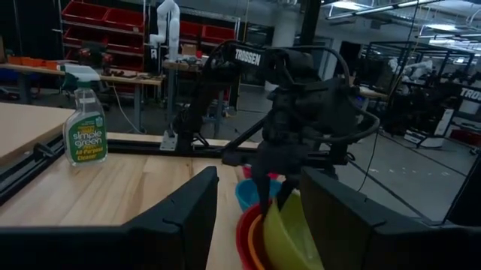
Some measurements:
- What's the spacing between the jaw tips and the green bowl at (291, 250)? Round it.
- 9 inches
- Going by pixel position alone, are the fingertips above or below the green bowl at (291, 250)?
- above
